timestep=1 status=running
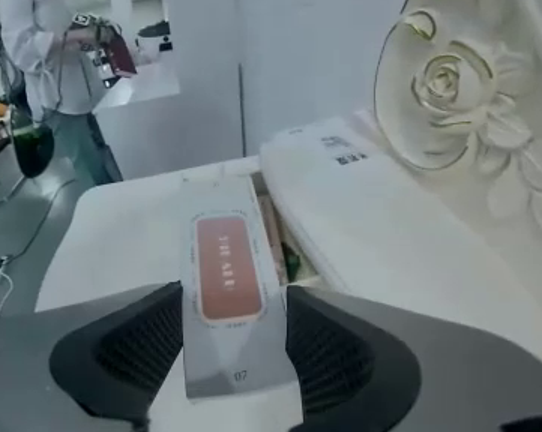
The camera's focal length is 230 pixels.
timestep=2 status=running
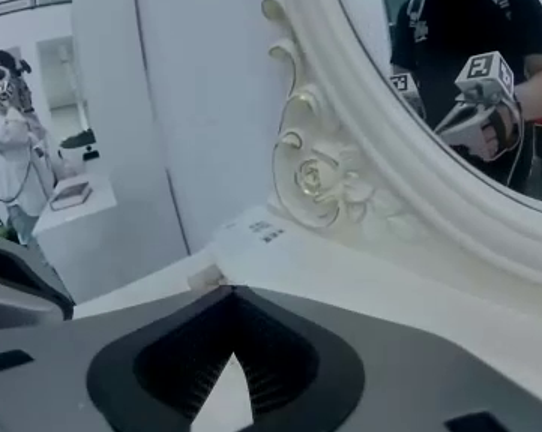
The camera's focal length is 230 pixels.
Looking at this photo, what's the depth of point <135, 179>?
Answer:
81.0 centimetres
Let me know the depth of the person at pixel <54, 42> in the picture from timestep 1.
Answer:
40.2 centimetres
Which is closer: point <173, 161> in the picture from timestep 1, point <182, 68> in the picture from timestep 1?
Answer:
Point <182, 68> in the picture from timestep 1
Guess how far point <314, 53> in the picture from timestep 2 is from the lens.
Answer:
19.9 centimetres
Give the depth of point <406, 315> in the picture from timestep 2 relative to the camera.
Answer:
20.5 centimetres
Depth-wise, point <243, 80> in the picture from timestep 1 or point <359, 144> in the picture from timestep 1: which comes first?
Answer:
Point <359, 144> in the picture from timestep 1
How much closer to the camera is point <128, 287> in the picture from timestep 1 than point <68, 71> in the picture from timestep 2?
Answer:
164.4 centimetres
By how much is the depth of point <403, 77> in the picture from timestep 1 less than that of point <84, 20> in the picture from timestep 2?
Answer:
28.7 centimetres
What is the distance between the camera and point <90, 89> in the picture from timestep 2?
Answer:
57.9 centimetres
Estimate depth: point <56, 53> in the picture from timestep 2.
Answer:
164.7 centimetres
